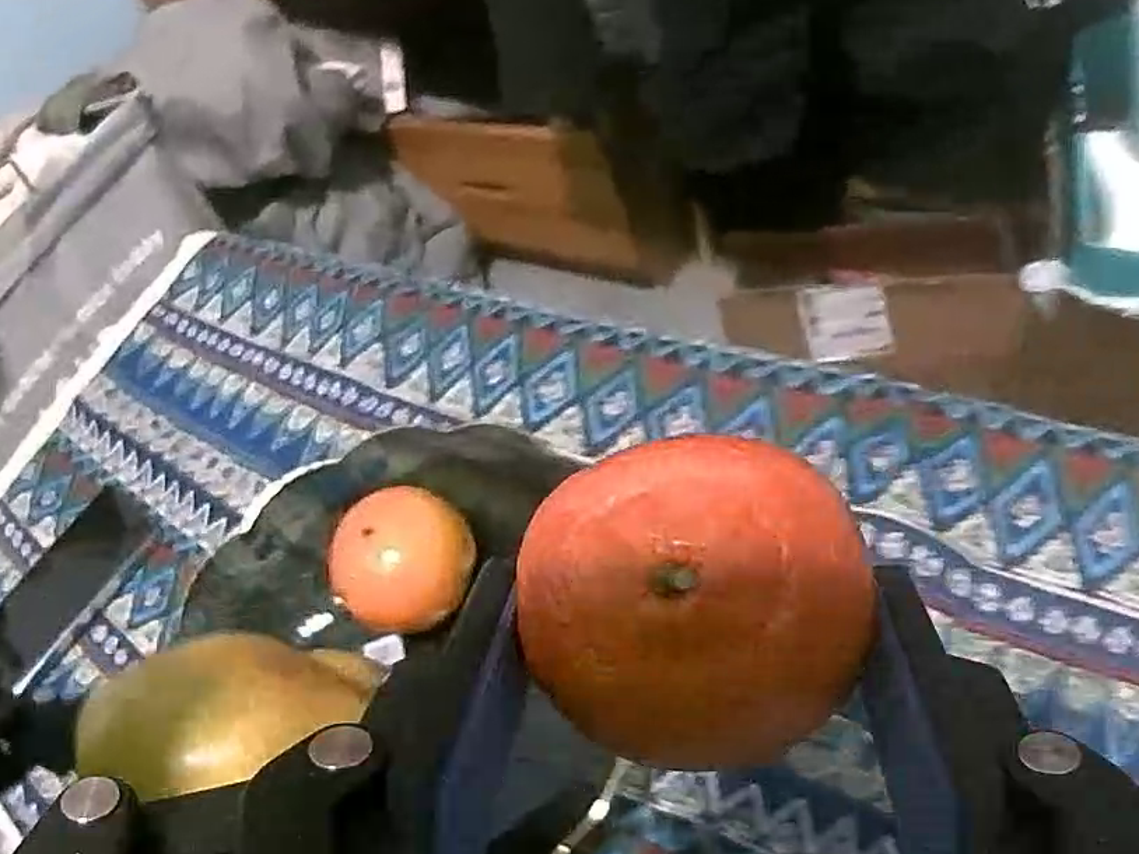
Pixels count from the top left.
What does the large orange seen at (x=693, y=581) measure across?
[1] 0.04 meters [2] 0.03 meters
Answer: [1]
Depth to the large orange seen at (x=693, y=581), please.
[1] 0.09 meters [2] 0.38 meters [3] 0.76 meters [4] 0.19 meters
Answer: [1]
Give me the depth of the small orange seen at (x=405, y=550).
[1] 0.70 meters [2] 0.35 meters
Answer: [2]
